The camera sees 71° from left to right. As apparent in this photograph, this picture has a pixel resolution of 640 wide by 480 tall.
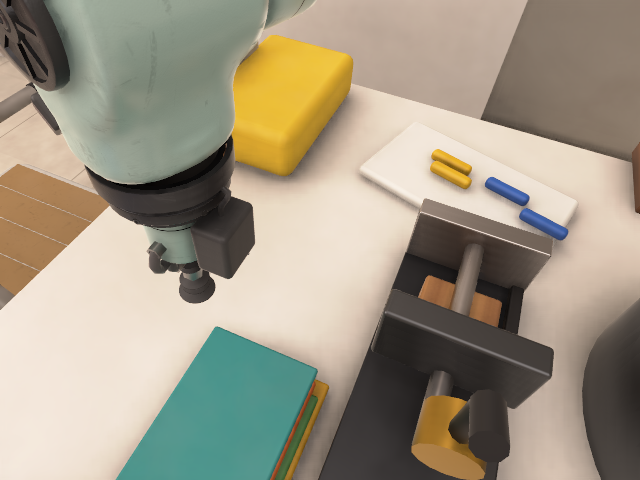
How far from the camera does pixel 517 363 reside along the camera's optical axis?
26.5 cm

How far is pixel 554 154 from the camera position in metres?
0.573

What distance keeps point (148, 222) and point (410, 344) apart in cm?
18.1

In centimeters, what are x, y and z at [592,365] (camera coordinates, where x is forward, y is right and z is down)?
(37.1, 22.7, 10.5)

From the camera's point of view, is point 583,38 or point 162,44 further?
point 583,38

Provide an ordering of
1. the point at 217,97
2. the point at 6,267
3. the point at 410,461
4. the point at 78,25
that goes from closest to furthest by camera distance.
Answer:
the point at 78,25 < the point at 217,97 < the point at 410,461 < the point at 6,267

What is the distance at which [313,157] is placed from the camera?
0.540m

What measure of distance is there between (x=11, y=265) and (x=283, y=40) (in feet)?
3.308

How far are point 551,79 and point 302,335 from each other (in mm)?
1806

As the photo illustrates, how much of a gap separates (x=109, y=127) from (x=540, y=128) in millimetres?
2078

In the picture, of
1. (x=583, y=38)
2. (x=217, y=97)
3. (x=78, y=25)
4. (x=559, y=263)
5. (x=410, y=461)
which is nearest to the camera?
(x=78, y=25)

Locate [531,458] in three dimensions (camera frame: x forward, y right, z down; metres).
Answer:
(0.334, 0.159, 0.164)

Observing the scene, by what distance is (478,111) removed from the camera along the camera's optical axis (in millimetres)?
1336

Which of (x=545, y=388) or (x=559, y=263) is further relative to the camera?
(x=559, y=263)

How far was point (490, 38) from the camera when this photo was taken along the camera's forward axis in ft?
3.876

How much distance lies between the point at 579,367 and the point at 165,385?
34.7 cm

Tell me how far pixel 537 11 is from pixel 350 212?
5.179 ft

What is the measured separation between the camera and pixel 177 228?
234 millimetres

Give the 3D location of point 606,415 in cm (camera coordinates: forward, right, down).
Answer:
(32.8, 21.1, 12.9)

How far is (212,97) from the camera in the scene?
0.605 feet

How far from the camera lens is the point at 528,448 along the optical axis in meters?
0.338

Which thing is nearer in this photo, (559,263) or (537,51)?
(559,263)

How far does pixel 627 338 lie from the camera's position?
0.333 meters
